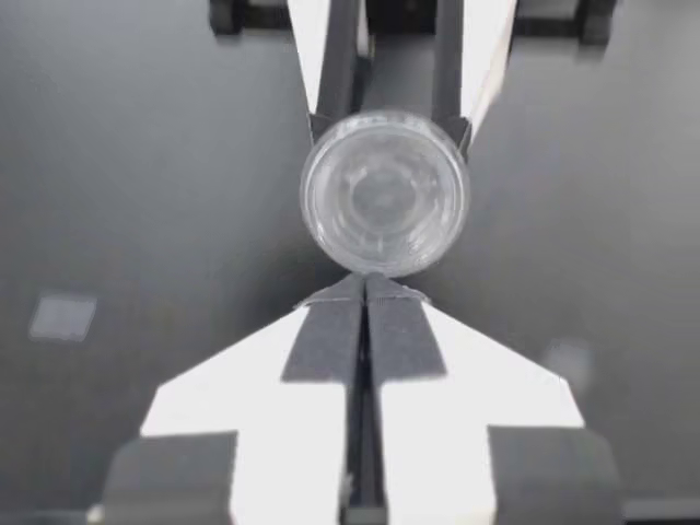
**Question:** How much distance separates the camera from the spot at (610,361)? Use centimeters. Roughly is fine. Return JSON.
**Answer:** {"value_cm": 30}

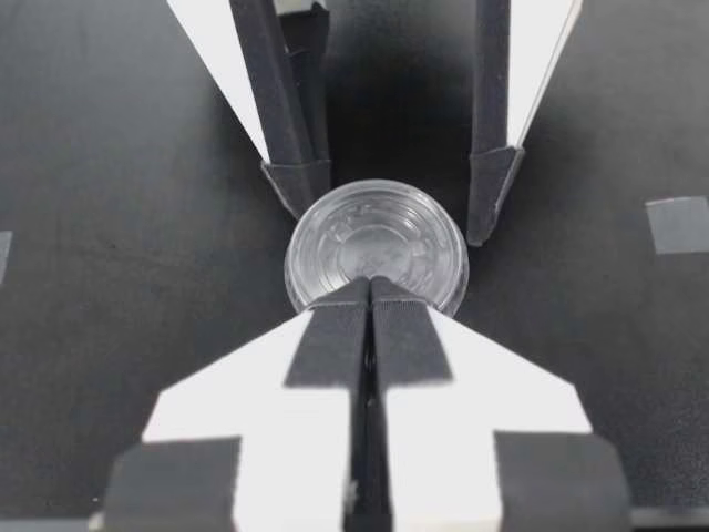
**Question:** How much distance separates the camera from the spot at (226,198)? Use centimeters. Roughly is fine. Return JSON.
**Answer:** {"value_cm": 22}

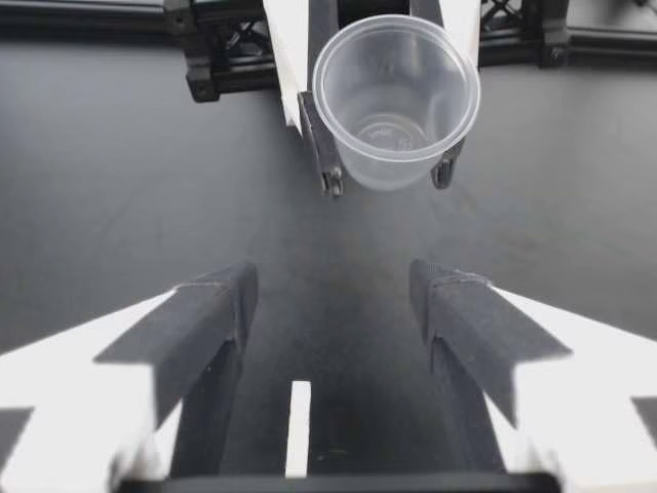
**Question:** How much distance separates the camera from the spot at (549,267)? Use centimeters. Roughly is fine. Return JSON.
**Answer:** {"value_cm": 37}

